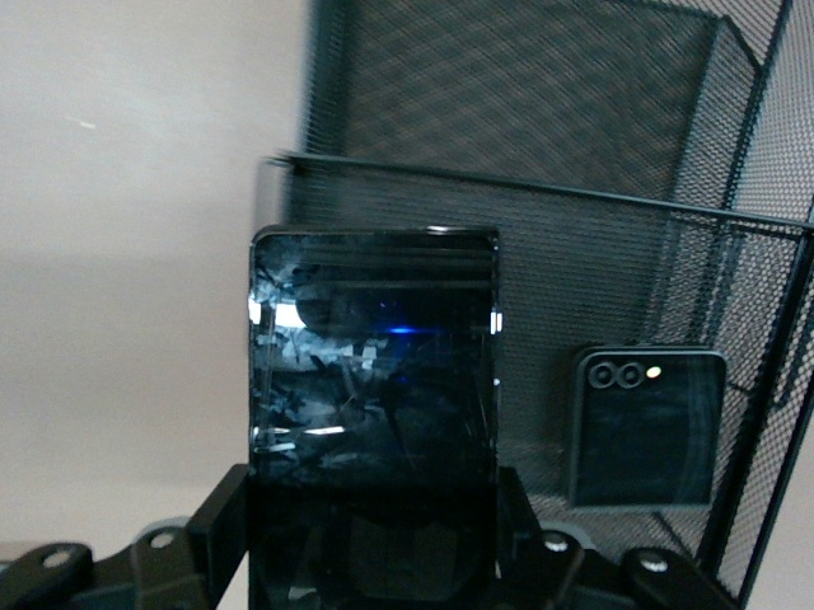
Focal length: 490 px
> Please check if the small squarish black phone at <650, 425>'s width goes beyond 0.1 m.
no
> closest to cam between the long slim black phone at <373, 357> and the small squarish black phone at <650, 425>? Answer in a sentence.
In this photo, of the long slim black phone at <373, 357> and the small squarish black phone at <650, 425>, the one closer to the camera is the long slim black phone.
